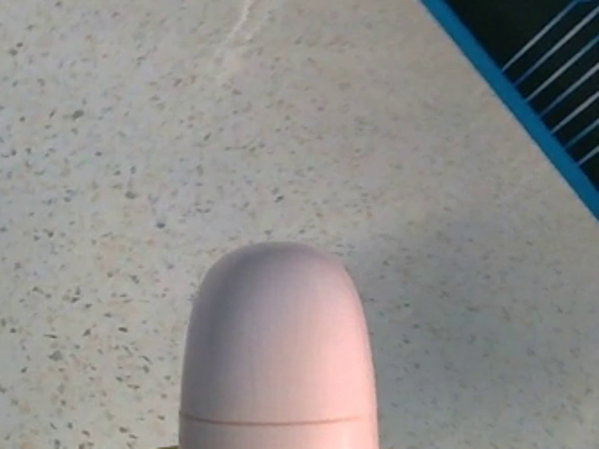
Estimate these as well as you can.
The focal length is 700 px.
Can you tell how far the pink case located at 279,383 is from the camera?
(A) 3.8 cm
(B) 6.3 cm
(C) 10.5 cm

(B) 6.3 cm

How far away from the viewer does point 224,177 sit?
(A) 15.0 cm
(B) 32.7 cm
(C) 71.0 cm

(B) 32.7 cm

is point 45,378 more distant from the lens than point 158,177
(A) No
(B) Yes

(A) No

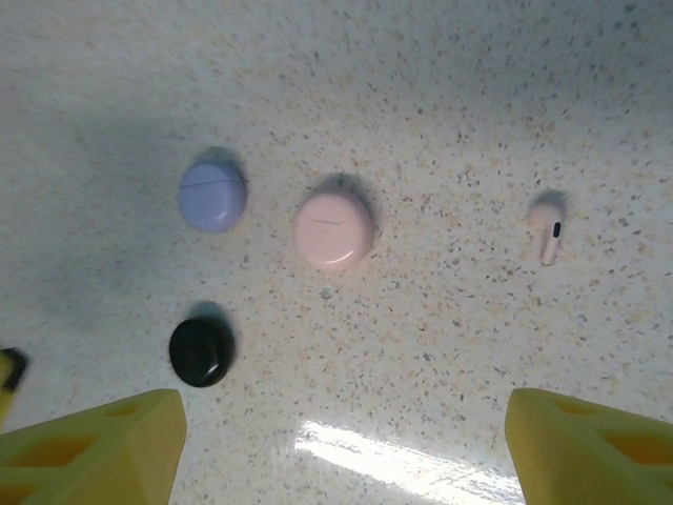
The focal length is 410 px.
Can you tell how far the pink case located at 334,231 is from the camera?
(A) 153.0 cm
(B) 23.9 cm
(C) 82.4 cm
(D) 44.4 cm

(B) 23.9 cm

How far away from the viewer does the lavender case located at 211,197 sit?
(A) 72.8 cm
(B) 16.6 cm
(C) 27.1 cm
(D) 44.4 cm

(C) 27.1 cm

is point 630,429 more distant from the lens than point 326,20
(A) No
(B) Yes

(A) No

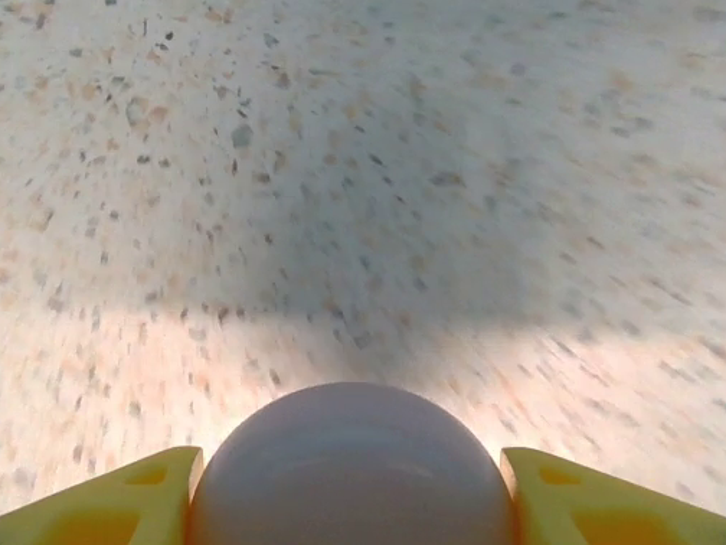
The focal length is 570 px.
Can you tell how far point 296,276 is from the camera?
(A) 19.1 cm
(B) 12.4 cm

(B) 12.4 cm

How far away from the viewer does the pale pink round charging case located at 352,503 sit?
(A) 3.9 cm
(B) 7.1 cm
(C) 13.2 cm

(B) 7.1 cm

